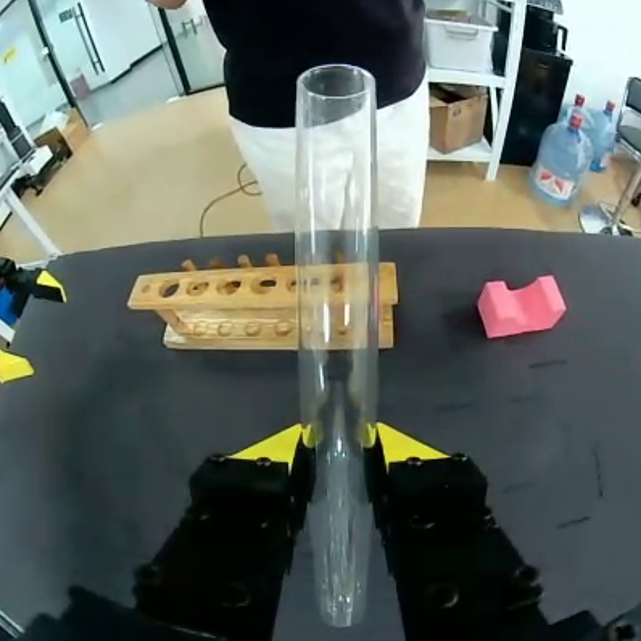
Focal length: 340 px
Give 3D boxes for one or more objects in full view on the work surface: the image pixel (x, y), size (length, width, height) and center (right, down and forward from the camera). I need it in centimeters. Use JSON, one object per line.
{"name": "pink foam block", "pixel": [537, 306], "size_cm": [8.2, 4.2, 4.0], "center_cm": [19.5, -0.8, 29.3]}

